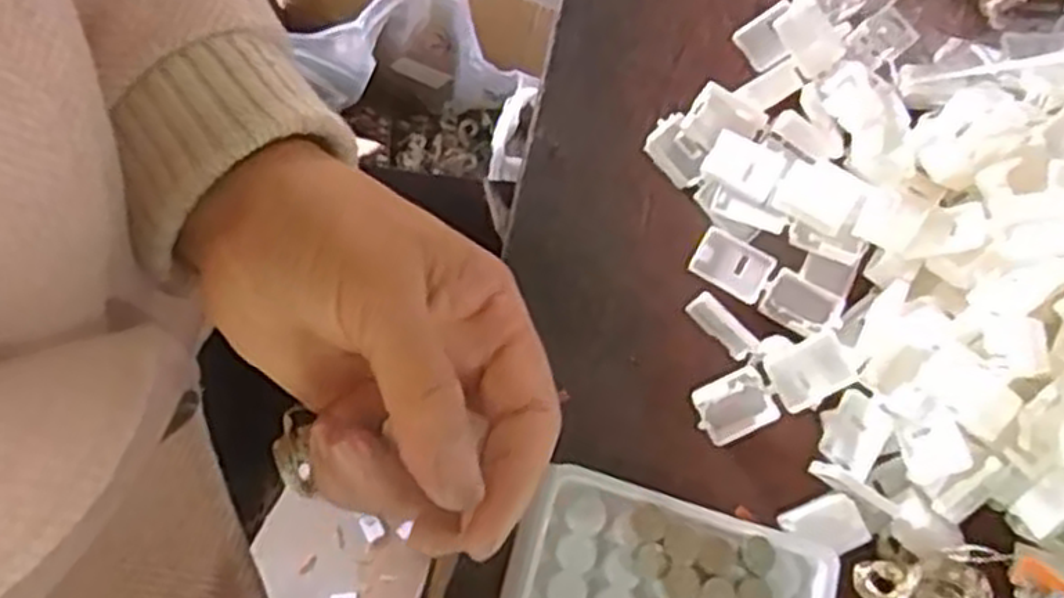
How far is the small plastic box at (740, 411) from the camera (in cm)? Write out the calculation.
Opposite edges: (697, 428), (771, 392)
Real size ≈ 2.9 cm
Apparent size = √((771 − 697)² + (428 − 392)²) = 82 px
Focal length ≈ 940 px
Distance from the camera = focal length × real size ÷ apparent size = 940 × 2.9 ÷ 82 = 33.2 cm
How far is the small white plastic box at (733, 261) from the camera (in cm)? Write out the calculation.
Opposite edges: (696, 247), (769, 286)
Real size ≈ 3.1 cm
Apparent size = √((769 − 696)² + (286 − 247)²) = 83 px
Distance from the camera = focal length × real size ÷ apparent size = 940 × 3.1 ÷ 83 = 35.1 cm
